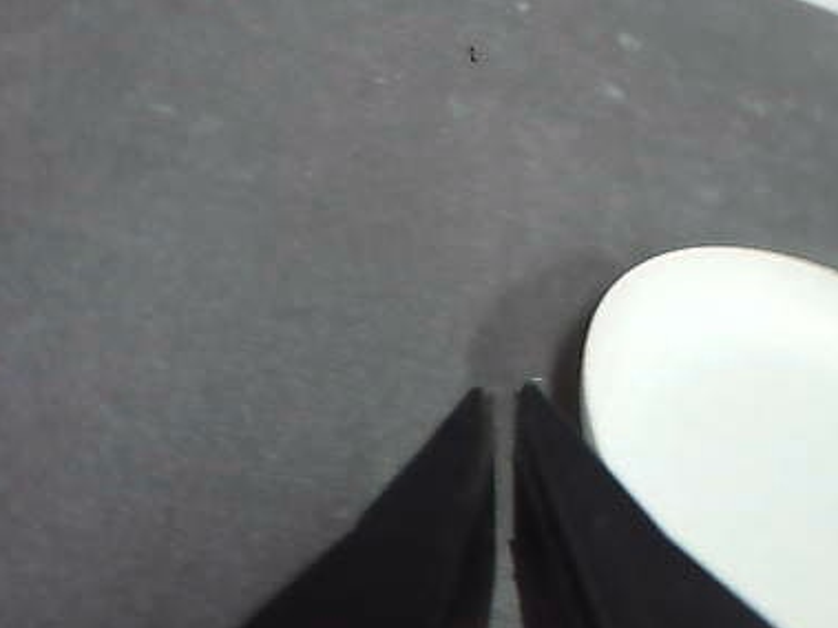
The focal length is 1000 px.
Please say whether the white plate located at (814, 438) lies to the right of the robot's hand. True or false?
true

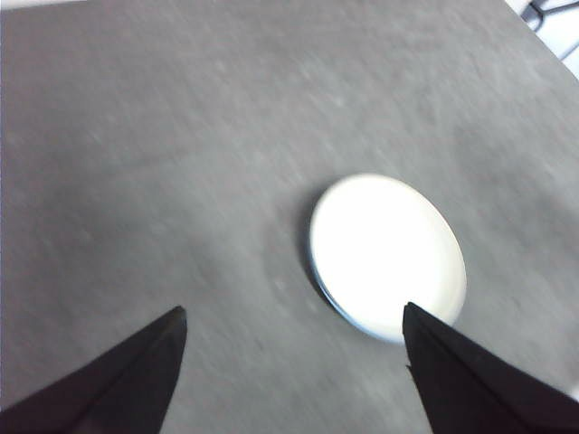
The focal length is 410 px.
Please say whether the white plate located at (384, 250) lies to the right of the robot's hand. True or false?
true

